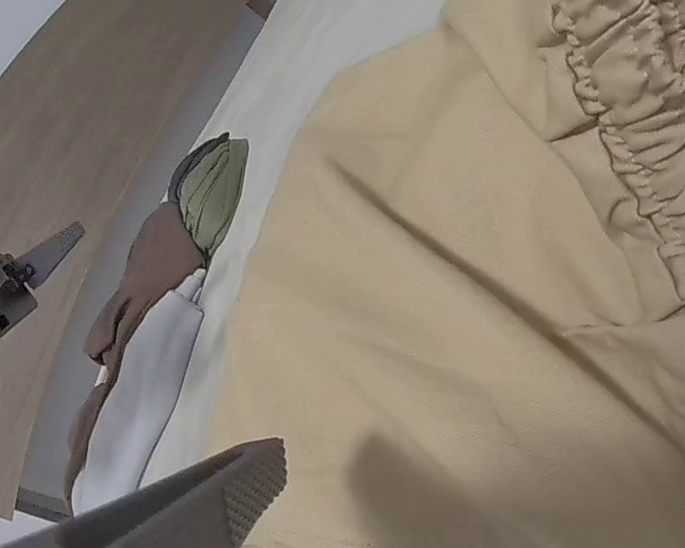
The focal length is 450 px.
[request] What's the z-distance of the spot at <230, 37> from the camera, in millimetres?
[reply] I'd say 1232 millimetres.
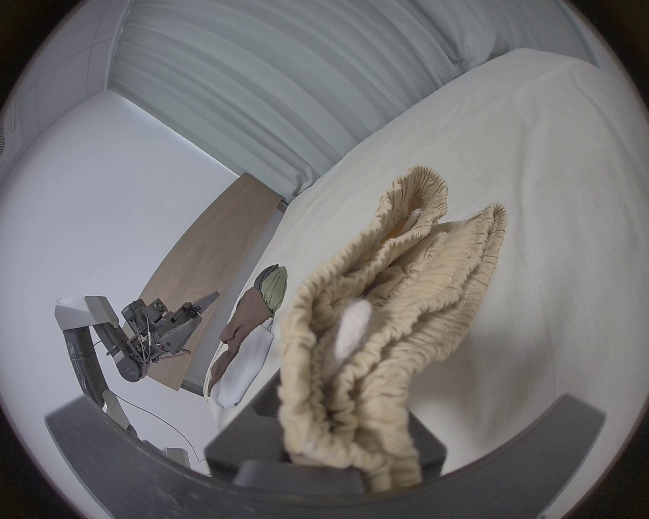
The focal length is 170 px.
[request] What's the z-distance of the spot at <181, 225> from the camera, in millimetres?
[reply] I'd say 921 millimetres.
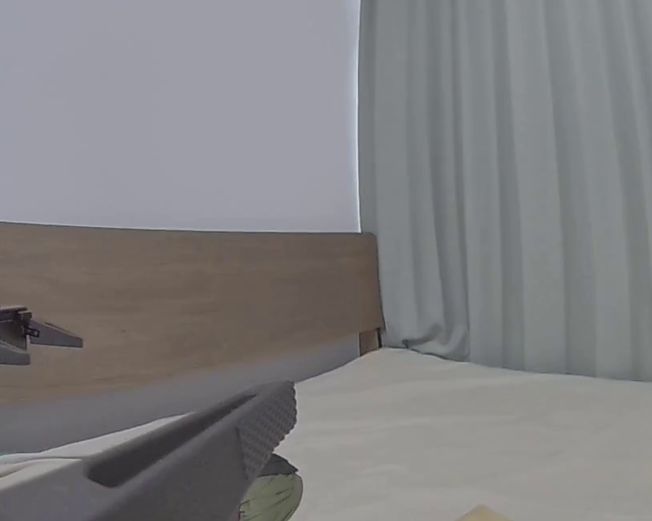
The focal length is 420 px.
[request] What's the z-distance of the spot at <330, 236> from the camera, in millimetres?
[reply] I'd say 1625 millimetres.
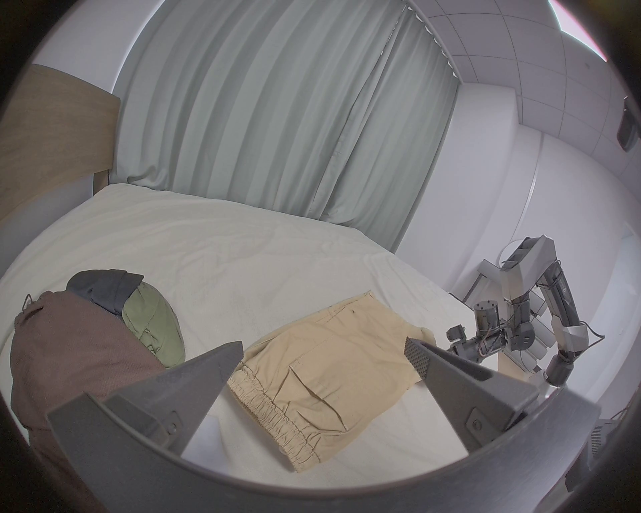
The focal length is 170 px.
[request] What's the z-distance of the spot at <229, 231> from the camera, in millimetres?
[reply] I'd say 615 millimetres.
